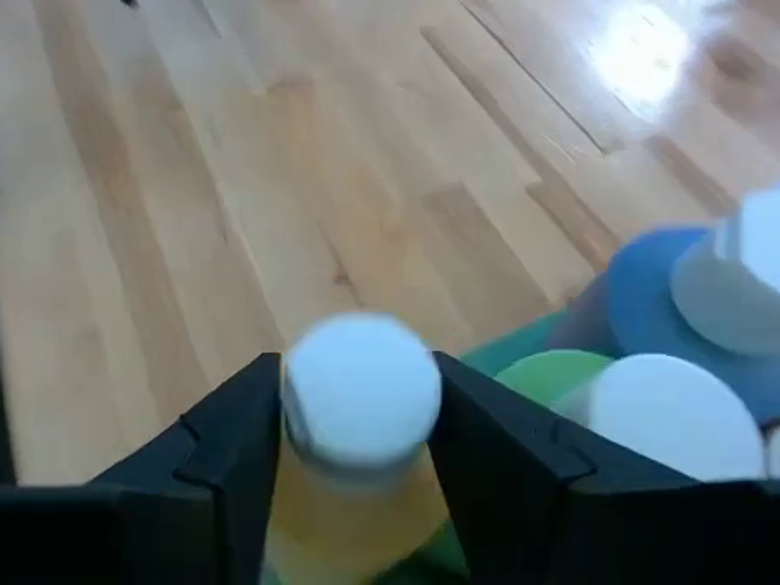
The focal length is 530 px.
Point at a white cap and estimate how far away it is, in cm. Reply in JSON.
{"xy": [754, 277], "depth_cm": 9.5}
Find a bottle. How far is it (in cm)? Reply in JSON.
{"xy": [714, 298], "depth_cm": 10.4}
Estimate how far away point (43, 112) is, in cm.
36.6
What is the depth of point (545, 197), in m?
0.305
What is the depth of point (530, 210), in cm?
30.2
